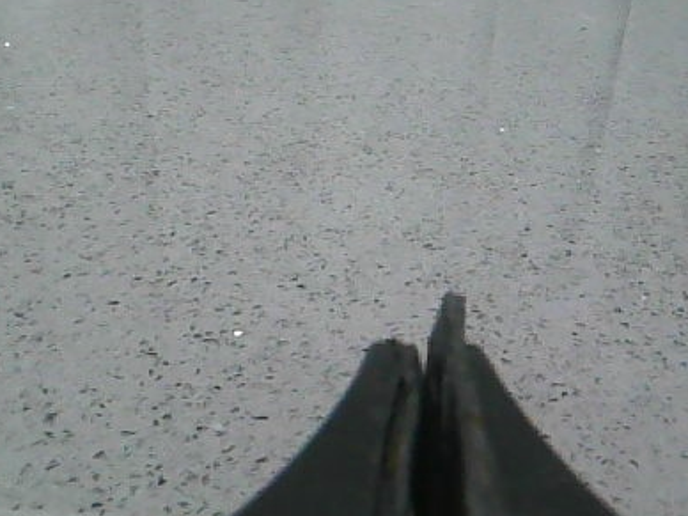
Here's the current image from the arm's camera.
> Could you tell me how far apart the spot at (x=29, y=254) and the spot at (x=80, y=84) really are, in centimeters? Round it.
around 15cm
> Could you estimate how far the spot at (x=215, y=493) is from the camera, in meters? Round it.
around 0.20m
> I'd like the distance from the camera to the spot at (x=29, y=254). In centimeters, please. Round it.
around 28cm
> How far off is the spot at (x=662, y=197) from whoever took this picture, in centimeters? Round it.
around 34cm
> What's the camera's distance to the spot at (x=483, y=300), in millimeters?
around 271mm
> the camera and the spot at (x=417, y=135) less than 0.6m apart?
yes
